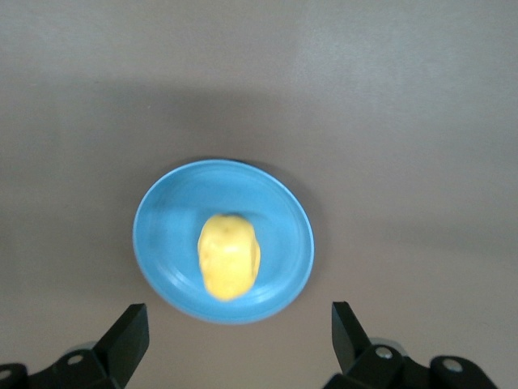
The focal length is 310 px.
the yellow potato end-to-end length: 4 inches
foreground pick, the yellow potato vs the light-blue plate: the yellow potato
